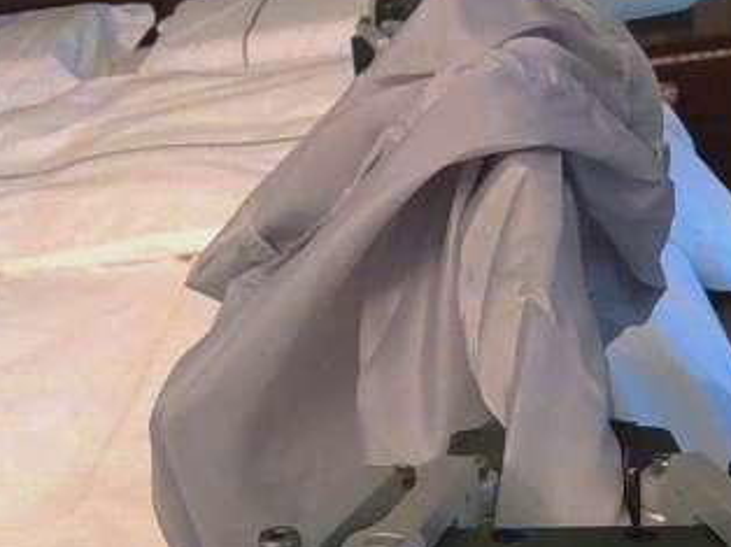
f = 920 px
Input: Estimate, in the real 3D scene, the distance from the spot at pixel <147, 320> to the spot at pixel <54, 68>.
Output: 35.1 inches or so.
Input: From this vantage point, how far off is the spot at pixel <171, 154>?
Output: Roughly 48.6 inches.
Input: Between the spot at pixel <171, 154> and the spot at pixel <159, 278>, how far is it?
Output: Close to 8.4 inches.
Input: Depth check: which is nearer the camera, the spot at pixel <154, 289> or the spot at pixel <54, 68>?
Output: It looks like the spot at pixel <154, 289> is nearer.
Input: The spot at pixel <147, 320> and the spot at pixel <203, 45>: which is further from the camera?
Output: I think the spot at pixel <203, 45>.
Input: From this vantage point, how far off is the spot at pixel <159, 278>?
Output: Maybe 43.0 inches.
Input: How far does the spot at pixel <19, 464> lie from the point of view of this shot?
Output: I'd say 33.8 inches.
